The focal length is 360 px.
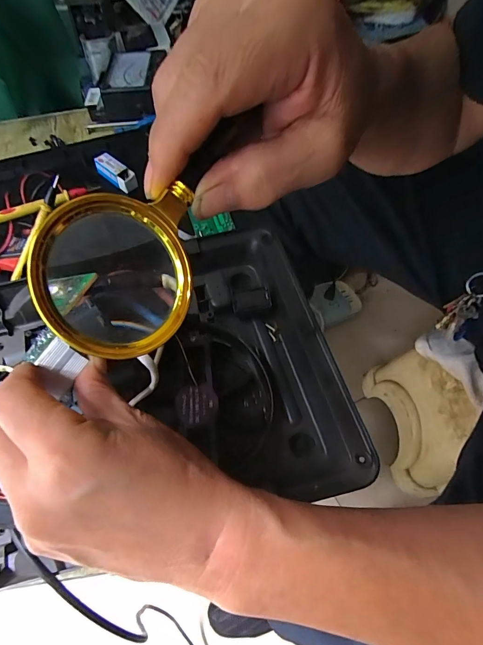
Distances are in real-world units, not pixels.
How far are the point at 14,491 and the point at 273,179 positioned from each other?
17.3 cm

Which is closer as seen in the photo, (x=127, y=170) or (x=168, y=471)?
(x=168, y=471)

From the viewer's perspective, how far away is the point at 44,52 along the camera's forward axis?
2.041 ft

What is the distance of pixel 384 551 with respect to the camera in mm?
154

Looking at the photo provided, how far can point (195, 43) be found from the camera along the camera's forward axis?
0.156 meters

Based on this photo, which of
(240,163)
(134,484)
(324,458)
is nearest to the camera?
(134,484)

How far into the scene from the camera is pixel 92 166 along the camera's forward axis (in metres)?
0.531

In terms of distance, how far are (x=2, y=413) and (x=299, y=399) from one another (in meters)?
0.238

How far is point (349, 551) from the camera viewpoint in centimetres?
14.9

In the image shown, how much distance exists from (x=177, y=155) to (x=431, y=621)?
0.758 feet

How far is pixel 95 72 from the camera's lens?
26.24 inches

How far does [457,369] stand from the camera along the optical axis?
55.0 centimetres

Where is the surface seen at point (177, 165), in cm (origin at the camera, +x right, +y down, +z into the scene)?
(-2.8, -6.4, 16.2)

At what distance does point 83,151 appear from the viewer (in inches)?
20.72

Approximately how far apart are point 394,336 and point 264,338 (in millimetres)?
711

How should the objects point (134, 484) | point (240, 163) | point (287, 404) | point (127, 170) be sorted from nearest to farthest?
point (134, 484), point (240, 163), point (287, 404), point (127, 170)

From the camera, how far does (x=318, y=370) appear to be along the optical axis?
30.9 cm

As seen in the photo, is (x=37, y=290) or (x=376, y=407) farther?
(x=376, y=407)

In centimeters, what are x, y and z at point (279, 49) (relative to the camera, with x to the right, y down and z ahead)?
(1.2, -9.5, 14.8)

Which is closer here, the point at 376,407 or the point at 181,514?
the point at 181,514

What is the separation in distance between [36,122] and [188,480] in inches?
26.14

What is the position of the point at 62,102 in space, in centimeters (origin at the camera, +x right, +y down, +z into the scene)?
(-33.5, -39.2, 70.5)

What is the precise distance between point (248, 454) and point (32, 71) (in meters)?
0.713
